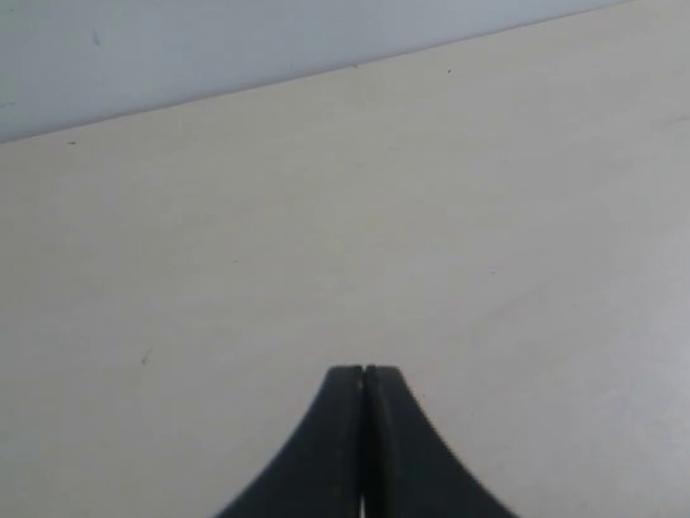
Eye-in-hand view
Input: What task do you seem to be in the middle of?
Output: No clear task; the gripper is empty
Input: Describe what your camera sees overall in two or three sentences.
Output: A plain, pale beige surface fills most of the view, with a few small dark specks or marks scattered on it. A light grey-blue area runs along the top edge, meeting the beige at a slanted line. At the bottom centre are two dark gripper fingers, held together.
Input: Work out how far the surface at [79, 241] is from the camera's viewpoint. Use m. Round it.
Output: 0.30
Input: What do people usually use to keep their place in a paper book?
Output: A bookmark
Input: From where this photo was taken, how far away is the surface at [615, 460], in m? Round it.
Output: 0.23
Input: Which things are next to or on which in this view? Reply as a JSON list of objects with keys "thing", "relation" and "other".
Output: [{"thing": "small dark specks", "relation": "on", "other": "pale beige surface"}, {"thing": "light grey-blue area", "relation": "next to", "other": "pale beige surface"}]
